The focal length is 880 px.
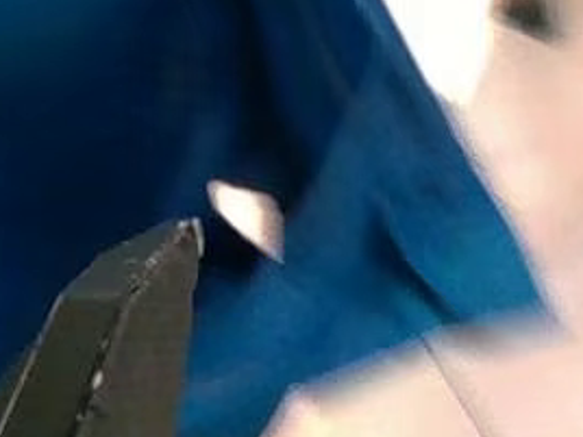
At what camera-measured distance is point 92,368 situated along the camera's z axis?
8.4 centimetres

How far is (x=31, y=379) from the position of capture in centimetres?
8.5

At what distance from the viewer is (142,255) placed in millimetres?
104

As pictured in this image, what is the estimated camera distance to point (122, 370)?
0.087 m

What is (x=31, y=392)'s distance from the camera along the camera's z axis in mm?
83
